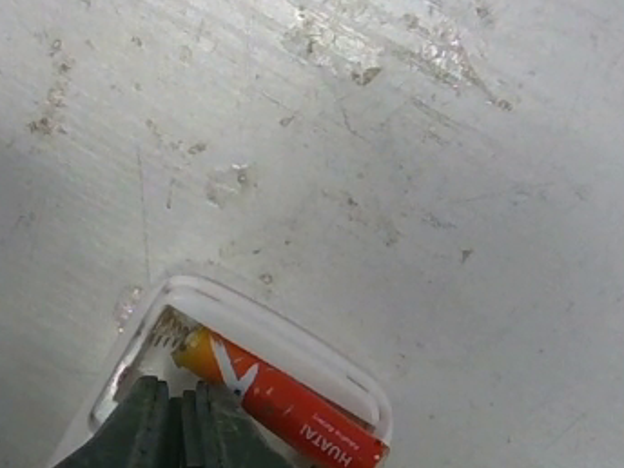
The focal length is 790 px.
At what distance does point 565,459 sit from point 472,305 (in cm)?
3.6

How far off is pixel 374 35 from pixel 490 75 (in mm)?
22

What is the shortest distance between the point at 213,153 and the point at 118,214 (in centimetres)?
2.3

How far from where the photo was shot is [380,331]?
15.8 centimetres

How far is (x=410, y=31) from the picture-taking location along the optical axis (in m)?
0.15

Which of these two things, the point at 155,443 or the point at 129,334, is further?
the point at 129,334

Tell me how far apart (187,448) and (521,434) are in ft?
0.24

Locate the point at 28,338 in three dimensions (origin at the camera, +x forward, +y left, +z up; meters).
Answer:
(0.160, 0.060, -0.022)

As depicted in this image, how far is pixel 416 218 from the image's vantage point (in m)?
0.15

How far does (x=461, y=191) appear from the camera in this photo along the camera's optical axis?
0.505 ft

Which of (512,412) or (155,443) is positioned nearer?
(155,443)

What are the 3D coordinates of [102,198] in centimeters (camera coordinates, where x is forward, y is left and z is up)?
(15.5, 4.2, 0.7)

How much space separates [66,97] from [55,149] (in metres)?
0.01

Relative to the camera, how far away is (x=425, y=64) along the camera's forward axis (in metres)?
0.15

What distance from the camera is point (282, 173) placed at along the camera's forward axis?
0.15m

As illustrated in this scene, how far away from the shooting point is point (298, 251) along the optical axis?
15.6 centimetres

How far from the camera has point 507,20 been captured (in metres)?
0.15

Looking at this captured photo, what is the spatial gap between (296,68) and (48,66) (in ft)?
0.16

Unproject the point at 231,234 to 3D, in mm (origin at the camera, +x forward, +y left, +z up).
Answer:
(156, 16, 0)

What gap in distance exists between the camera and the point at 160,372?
155 mm
